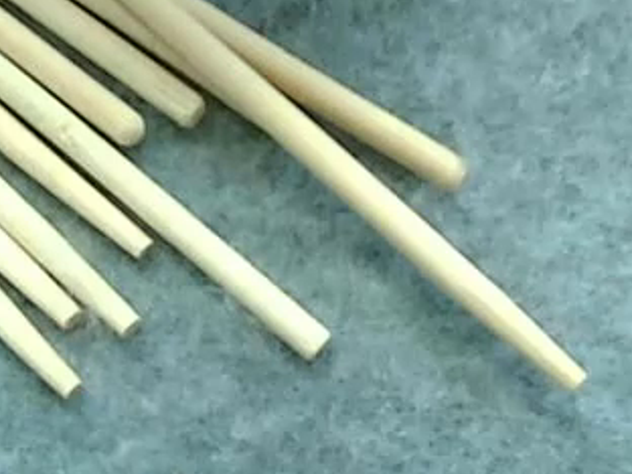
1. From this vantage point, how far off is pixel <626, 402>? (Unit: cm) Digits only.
13.9
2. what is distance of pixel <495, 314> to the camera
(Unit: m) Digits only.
0.138
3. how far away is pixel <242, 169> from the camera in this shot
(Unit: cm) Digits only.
15.0
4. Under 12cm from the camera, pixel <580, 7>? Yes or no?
No
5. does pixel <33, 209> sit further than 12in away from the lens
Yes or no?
No
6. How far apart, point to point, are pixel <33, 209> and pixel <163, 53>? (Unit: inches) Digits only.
1.3
